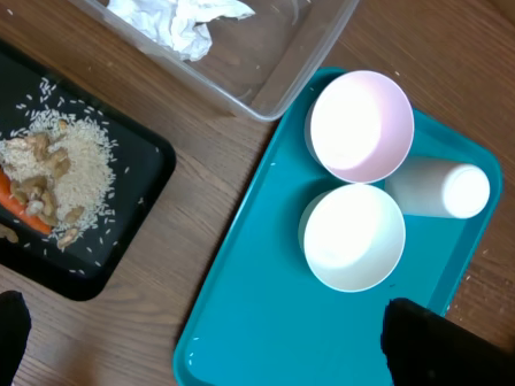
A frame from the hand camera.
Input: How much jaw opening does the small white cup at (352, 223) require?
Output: roughly 0.12 m
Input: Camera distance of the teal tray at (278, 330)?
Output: The teal tray at (278, 330) sits about 0.45 m away.
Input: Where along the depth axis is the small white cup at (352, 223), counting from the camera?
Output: Approximately 0.44 m.
